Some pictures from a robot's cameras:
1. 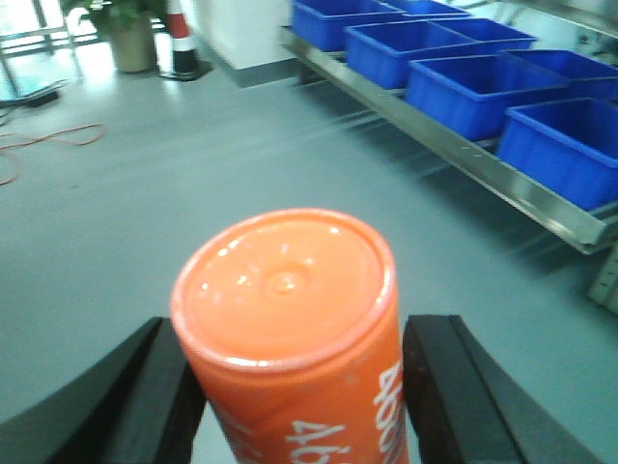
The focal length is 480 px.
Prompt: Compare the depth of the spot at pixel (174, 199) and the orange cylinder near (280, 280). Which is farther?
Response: the spot at pixel (174, 199)

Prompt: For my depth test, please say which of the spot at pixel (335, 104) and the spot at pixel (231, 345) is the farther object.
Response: the spot at pixel (335, 104)

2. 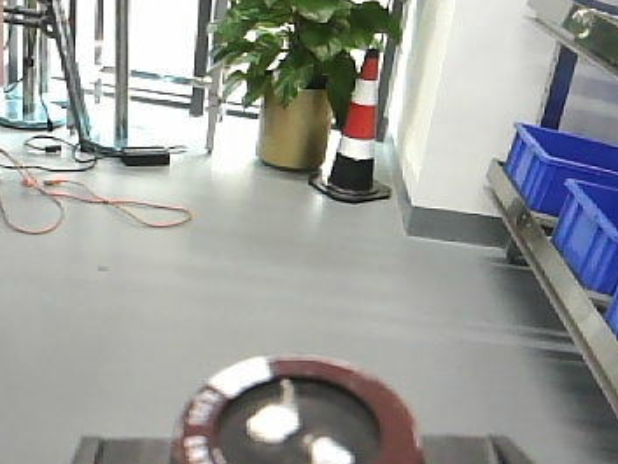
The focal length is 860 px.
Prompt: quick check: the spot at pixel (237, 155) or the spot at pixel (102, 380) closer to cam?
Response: the spot at pixel (102, 380)

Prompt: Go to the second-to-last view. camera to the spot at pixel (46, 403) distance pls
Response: approximately 8.7cm

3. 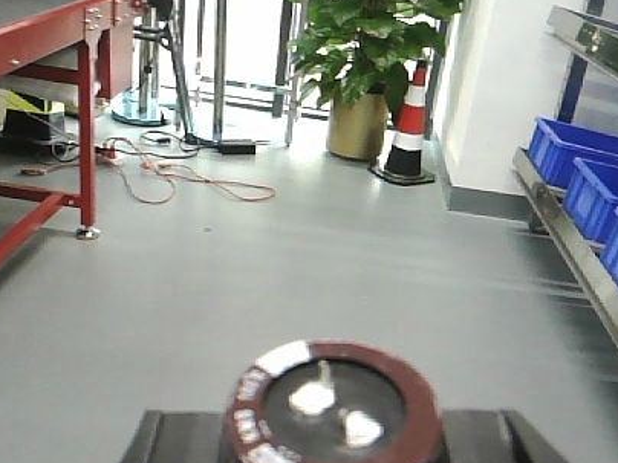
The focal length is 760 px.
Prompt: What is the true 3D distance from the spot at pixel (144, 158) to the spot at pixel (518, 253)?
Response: approximately 155.3cm

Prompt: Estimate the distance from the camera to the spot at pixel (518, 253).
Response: approximately 270.8cm

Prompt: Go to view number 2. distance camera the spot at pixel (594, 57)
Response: approximately 194.5cm

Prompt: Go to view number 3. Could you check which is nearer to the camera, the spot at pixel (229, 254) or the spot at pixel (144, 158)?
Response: the spot at pixel (229, 254)

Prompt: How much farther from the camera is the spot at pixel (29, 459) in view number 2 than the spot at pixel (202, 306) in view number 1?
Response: 154.4cm

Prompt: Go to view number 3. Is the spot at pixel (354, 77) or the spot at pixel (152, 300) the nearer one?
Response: the spot at pixel (152, 300)

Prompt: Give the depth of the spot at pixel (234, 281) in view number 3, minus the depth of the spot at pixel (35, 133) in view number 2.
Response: -83.8cm

